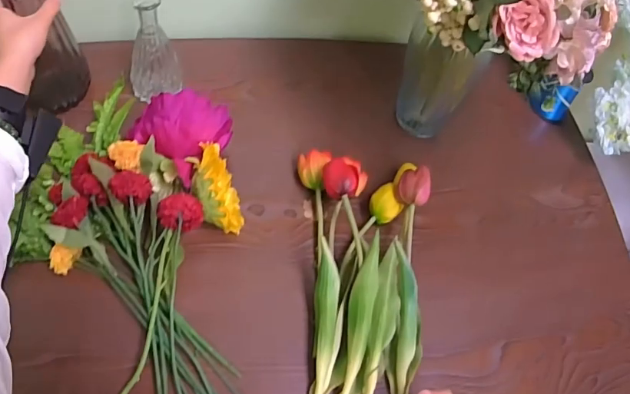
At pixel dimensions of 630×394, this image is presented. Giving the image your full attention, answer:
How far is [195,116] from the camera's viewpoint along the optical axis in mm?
475

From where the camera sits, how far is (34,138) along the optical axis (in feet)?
1.22

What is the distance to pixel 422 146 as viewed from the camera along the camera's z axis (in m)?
0.64

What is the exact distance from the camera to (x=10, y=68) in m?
0.34

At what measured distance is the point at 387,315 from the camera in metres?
0.45

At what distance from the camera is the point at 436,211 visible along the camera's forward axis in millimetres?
577

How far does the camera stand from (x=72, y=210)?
41.6 centimetres
